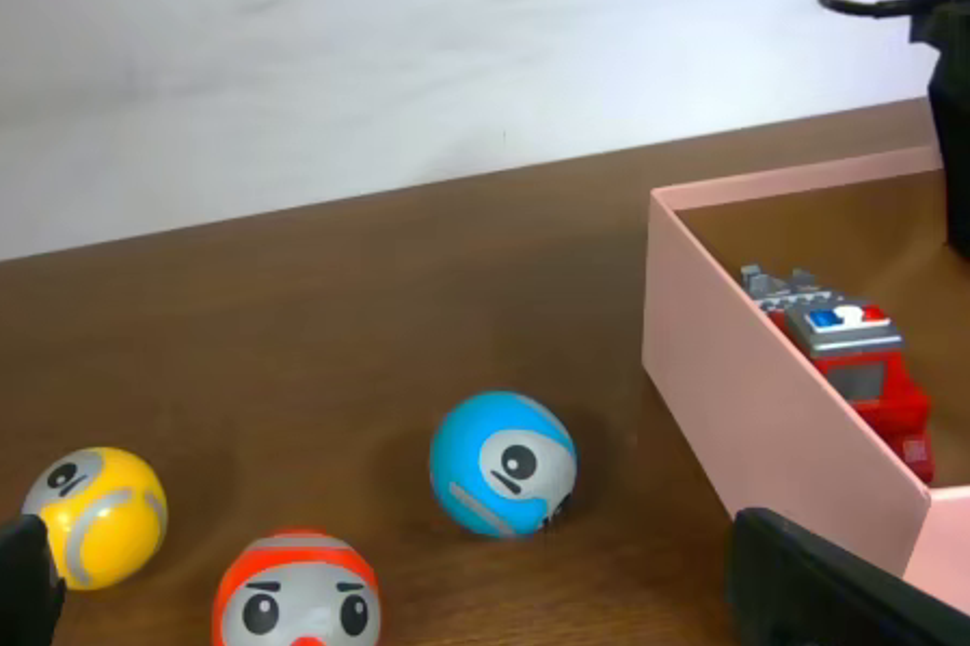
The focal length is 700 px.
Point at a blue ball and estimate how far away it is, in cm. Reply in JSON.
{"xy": [504, 454], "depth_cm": 26.4}
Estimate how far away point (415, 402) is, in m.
0.377
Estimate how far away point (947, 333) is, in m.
0.352
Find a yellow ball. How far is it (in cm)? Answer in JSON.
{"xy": [96, 495], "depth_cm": 27.7}
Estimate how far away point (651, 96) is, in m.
0.593
